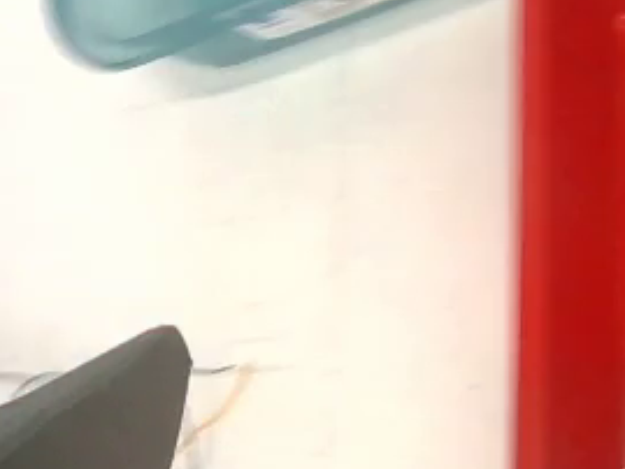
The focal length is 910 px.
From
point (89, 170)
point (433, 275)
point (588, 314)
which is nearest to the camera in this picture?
point (588, 314)

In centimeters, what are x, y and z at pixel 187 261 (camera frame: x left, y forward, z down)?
(7.4, 57.5, 1.5)

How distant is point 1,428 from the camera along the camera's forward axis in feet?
0.341

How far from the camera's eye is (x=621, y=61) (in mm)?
410

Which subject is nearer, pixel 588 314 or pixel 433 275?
pixel 588 314

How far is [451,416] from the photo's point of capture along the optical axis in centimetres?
43.9

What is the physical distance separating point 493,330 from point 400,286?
60mm

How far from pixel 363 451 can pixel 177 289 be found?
0.562 ft

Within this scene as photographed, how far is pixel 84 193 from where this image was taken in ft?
2.134

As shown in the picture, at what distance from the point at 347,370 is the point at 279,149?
144 mm

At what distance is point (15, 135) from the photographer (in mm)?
716

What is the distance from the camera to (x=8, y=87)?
738 mm

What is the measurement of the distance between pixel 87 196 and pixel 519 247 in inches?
14.93

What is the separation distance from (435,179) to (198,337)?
0.580 feet

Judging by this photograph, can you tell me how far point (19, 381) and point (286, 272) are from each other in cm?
23.0

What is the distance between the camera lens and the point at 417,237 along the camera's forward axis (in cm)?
47.6

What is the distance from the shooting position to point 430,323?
45.8 cm

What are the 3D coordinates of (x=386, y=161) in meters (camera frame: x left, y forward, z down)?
(-0.043, 0.499, -0.041)

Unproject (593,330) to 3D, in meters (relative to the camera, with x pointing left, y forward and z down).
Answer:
(-0.118, 0.367, 0.039)

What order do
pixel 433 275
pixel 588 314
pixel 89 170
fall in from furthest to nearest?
pixel 89 170 > pixel 433 275 > pixel 588 314

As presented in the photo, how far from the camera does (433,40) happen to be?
49.8 centimetres

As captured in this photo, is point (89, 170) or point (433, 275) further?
point (89, 170)
